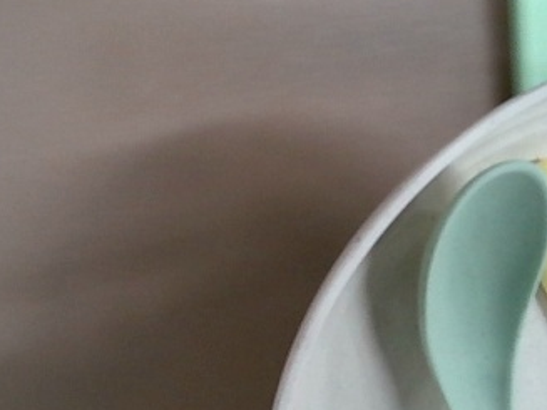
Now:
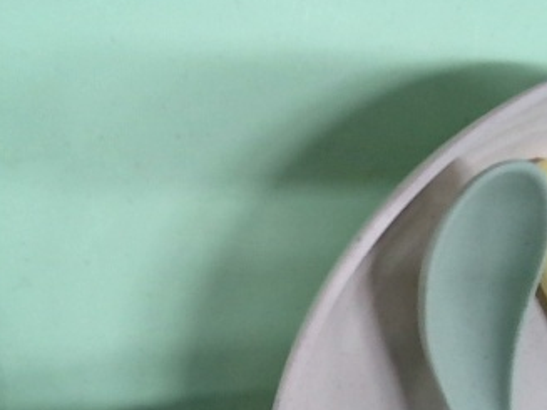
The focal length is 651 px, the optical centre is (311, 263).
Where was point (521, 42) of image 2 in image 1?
out of view
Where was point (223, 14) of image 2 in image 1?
out of view
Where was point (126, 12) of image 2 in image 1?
out of view
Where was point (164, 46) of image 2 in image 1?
out of view
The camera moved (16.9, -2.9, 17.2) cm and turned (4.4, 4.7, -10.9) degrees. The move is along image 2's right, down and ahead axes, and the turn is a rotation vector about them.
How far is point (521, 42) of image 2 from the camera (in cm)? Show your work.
In image 1: out of view, so can't triangulate
Depth by eye ≈ 17.5 cm
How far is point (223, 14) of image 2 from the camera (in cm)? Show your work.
In image 1: out of view, so can't triangulate
Depth by eye ≈ 14.5 cm
